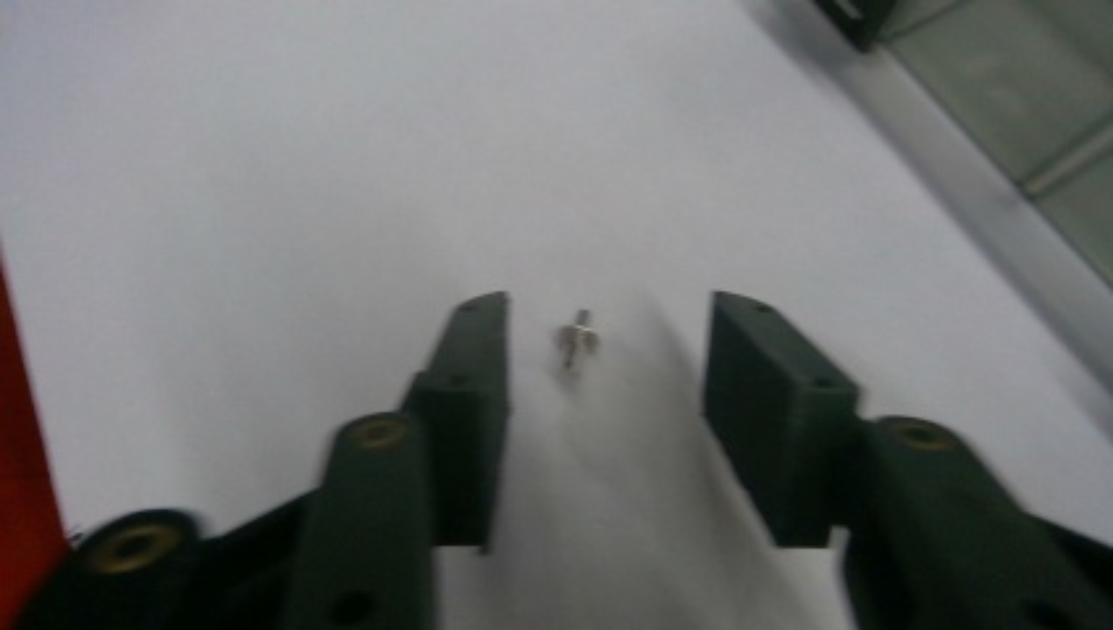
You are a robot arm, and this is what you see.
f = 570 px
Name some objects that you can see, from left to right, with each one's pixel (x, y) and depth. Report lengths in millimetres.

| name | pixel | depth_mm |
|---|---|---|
| black object | [355, 549] | 62 |
| small metal pin | [578, 339] | 126 |
| black object | [935, 542] | 62 |

